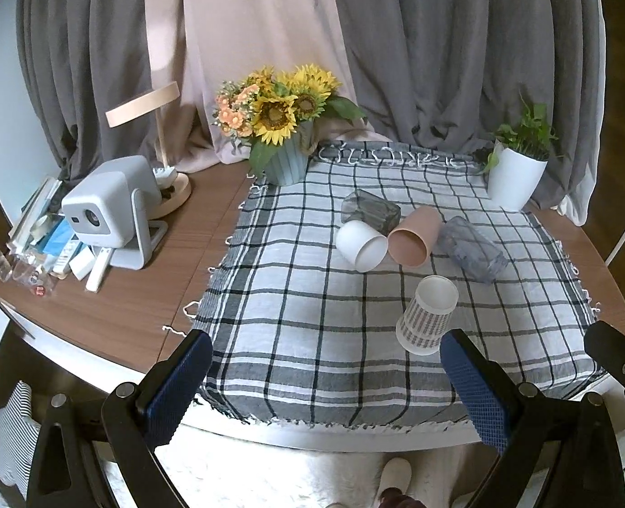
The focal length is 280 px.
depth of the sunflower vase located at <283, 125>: 0.461 m
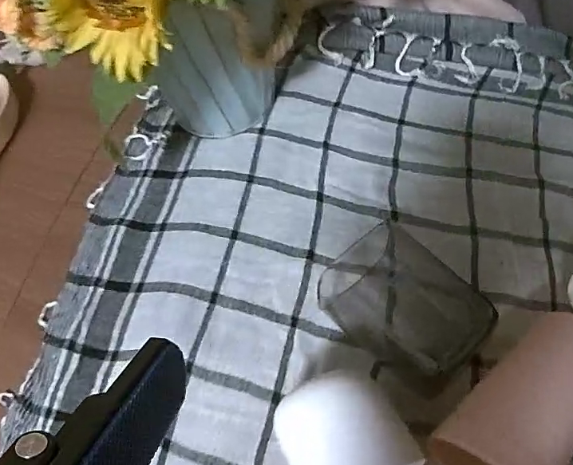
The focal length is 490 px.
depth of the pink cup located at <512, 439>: 0.202 m
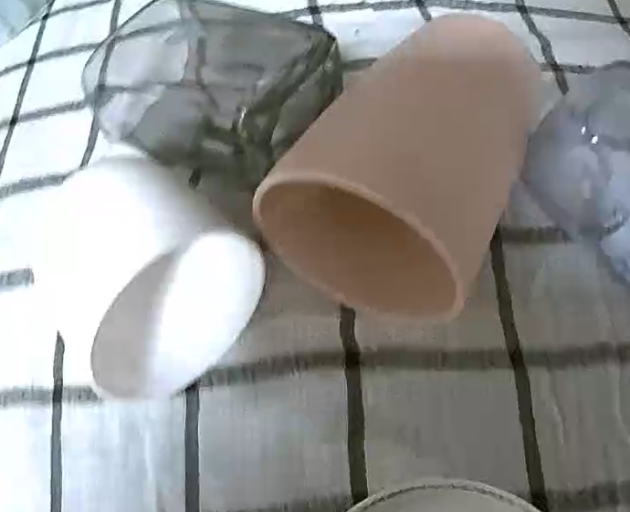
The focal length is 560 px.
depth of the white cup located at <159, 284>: 0.162 m
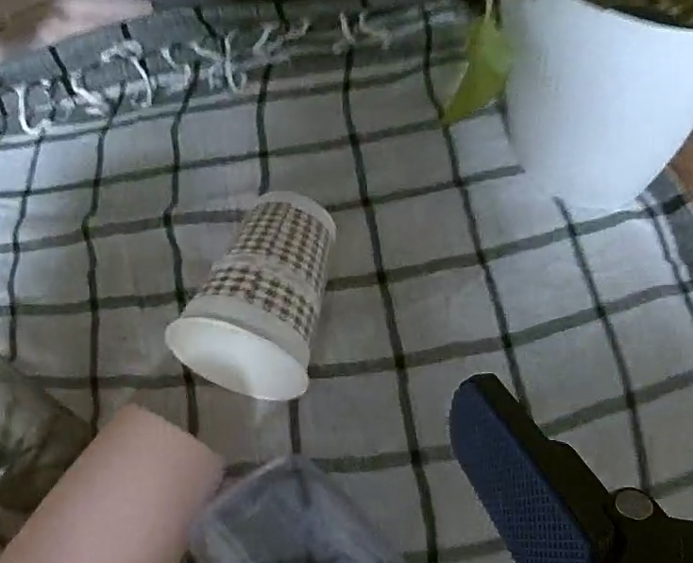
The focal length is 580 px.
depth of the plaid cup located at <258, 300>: 0.261 m
